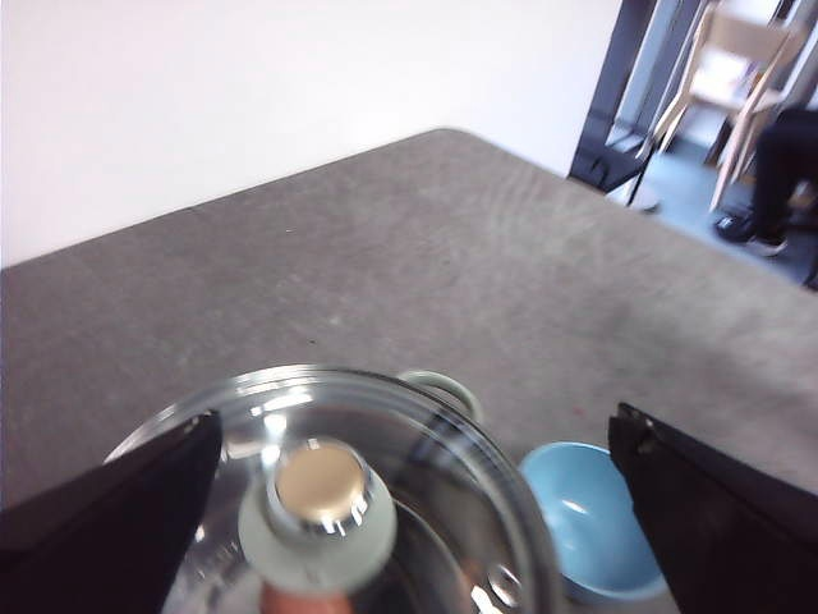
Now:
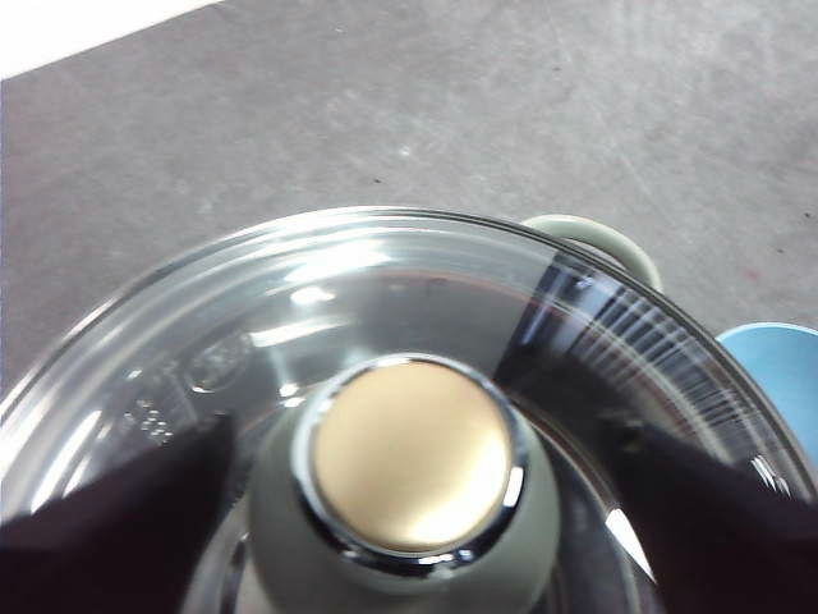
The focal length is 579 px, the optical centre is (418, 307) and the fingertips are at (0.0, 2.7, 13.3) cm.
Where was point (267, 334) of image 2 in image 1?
[239, 450]
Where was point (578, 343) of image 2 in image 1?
[426, 449]
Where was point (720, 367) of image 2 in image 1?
[501, 459]
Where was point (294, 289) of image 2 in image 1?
[255, 418]
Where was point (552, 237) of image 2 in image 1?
[414, 385]
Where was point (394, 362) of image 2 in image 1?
[319, 447]
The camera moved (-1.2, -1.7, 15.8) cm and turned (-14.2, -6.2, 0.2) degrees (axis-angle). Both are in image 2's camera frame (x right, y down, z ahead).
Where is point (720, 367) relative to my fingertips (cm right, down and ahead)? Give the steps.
In image 1: (501, 459)
Lens distortion: small
Without the rotation = (501, 459) rotated by (14.2, 6.2, -0.2) degrees = (563, 313)
Parallax in x = 563 − 720 = -157 px
Pixels from centre = 563 − 418 = 145 px
Depth = (focal length × move right − pixels from centre × move ahead) / parallax = (579 × (-1.2) − 145 × 15.8) / (-157) = (-694.8 − 2291) / (-157) = -2985.8 / (-157) = 19.0 cm
Right of the camera = (x − centre x) × depth / focal length = (720 − 418) × 19.0 / 579 = 9.9 cm
Down from the camera = (y − centre y) × depth / focal length = (367 − 307) × 19.0 / 579 = 2.0 cm
From the fingertips = (right, down, depth) − fingertips = (9.9, 2.0, 19.0) − (0.0, 2.7, 13.3) = (9.9, -0.7, 5.7) cm
Between the fingers? no
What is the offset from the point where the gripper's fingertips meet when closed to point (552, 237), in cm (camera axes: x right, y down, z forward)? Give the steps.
In image 1: (414, 385)
Lens distortion: small
Without the rotation = (414, 385) rotated by (14.2, 6.2, -0.2) degrees = (477, 241)
Parallax in x = 477 − 552 = -75 px
Pixels from centre = 477 − 418 = 59 px
Depth = (focal length × move right − pixels from centre × move ahead) / parallax = (579 × (-1.2) − 59 × 15.8) / (-75) = (-694.8 − 932.2) / (-75) = -1627 / (-75) = 21.7 cm
Right of the camera = (x − centre x) × depth / focal length = (552 − 418) × 21.7 / 579 = 5.0 cm
Down from the camera = (y − centre y) × depth / focal length = (237 − 307) × 21.7 / 579 = -2.6 cm
From the fingertips = (right, down, depth) − fingertips = (5.0, -2.6, 21.7) − (0.0, 2.7, 13.3) = (5.0, -5.3, 8.4) cm
Between the fingers? no
